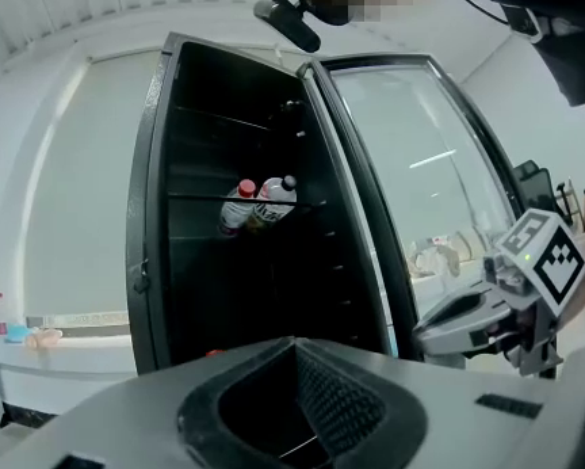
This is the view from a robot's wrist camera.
between the spot at pixel (206, 167) and the spot at pixel (184, 258) which is further from camera
The spot at pixel (206, 167)
What's the camera's distance to the spot at pixel (157, 374)?
Around 0.060 meters
Tell me which of the spot at pixel (339, 358) and the spot at pixel (207, 236) is more distant from the lens.
The spot at pixel (207, 236)
Say how far the spot at pixel (329, 369) is from the spot at pixel (207, 236).
Around 0.296 meters
How far away from the viewer does the spot at pixel (329, 369) sit?
Around 0.074 meters
What's the distance from my viewpoint to the spot at pixel (322, 373)?
Around 0.077 meters
How far is the spot at pixel (322, 373) away from the spot at pixel (184, 258)?
Around 0.286 meters
